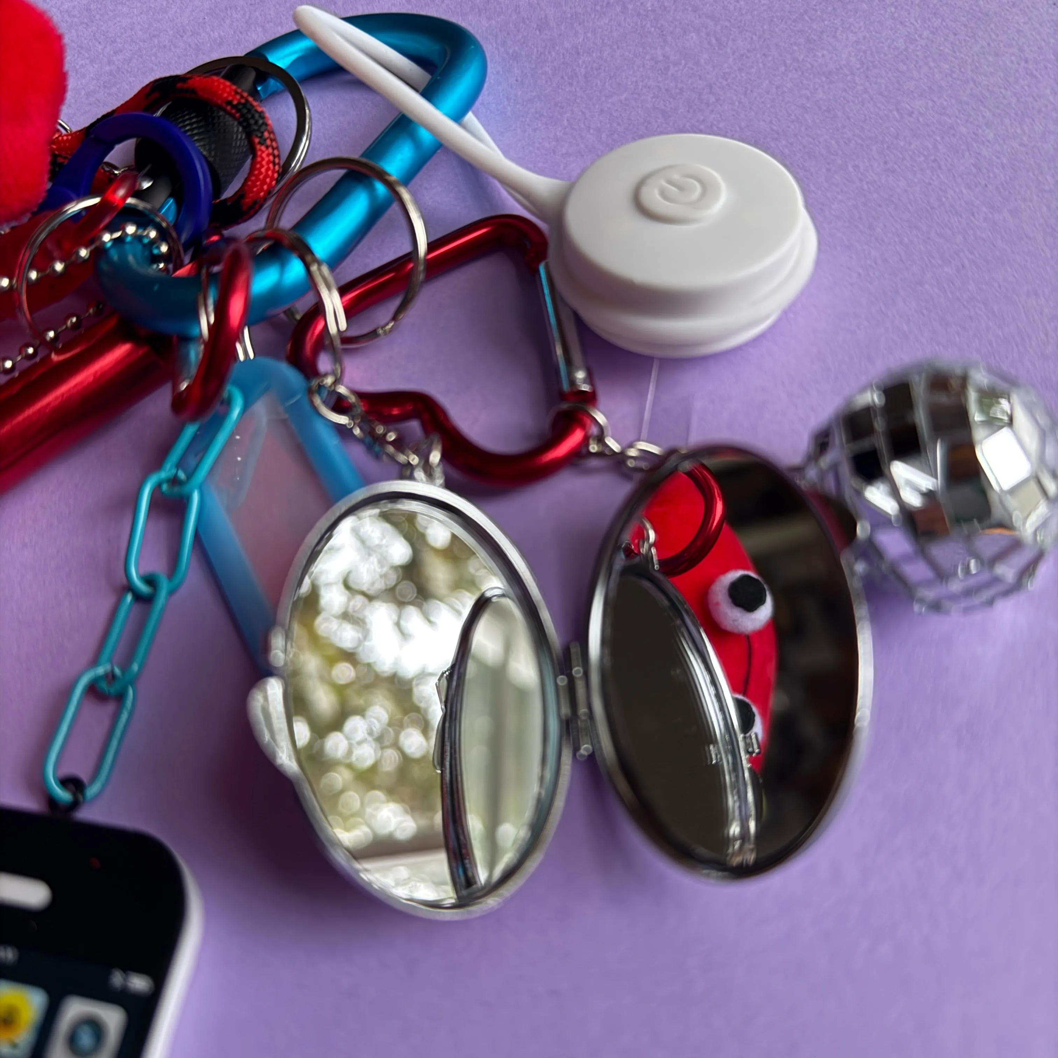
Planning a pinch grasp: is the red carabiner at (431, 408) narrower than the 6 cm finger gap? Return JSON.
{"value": true}
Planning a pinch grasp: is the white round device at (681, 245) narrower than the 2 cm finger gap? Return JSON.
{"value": false}
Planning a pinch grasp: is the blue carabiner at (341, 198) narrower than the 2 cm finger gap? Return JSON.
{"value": false}
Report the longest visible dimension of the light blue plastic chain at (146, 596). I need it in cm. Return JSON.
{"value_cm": 6.2}
